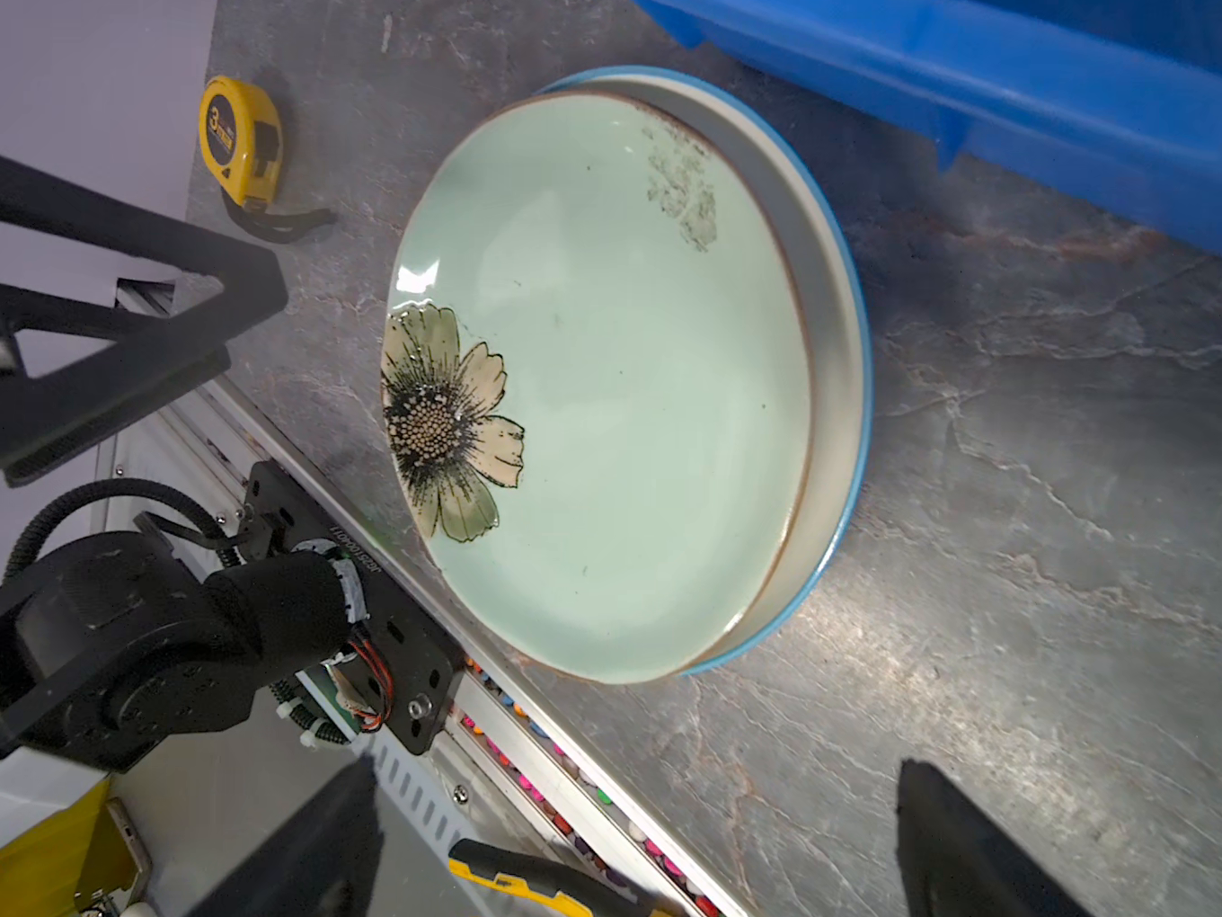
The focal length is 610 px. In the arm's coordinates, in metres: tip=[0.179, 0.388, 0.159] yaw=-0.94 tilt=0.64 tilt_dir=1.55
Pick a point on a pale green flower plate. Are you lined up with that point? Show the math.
Pale green flower plate: at (600, 361)
Where the gripper would land, going straight down: (812, 591)
Gap right in the image: about -0.088 m
Gap up in the image: about 0.069 m
Image right, in the arm's axes = (cos(yaw), sin(yaw)) = (cos(-0.94), sin(-0.94)) = (0.590, -0.808)
Image up, in the arm's axes = (-sin(yaw), cos(yaw)) = (0.808, 0.590)
Move = gap right * image right + gap up * image up = -0.088 * (0.590, -0.808) + 0.069 * (0.808, 0.590) = (0.004, 0.112) m
Target = tip + move = (0.179, 0.388) + (0.004, 0.112) = (0.183, 0.500) m
Distance to move = sqrt(0.004^2 + 0.112^2) = 0.112 m
Lined up (within 0.02 m)? 0.112 >= 0.02, so no
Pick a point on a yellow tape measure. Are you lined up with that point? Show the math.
Yellow tape measure: at (241, 118)
Where the gripper would land, going straight down: (812, 591)
Gap right in the image: about -0.320 m
Gap up in the image: about 0.201 m
Image right, in the arm's axes = (cos(yaw), sin(yaw)) = (cos(-0.94), sin(-0.94)) = (0.590, -0.808)
Image up, in the arm's axes = (-sin(yaw), cos(yaw)) = (0.808, 0.590)
Move = gap right * image right + gap up * image up = -0.320 * (0.590, -0.808) + 0.201 * (0.808, 0.590) = (-0.026, 0.377) m
Target = tip + move = (0.179, 0.388) + (-0.026, 0.377) = (0.153, 0.765) m
Distance to move = sqrt((-0.026)^2 + 0.377^2) = 0.378 m
Lined up (within 0.02 m)? 0.378 >= 0.02, so no
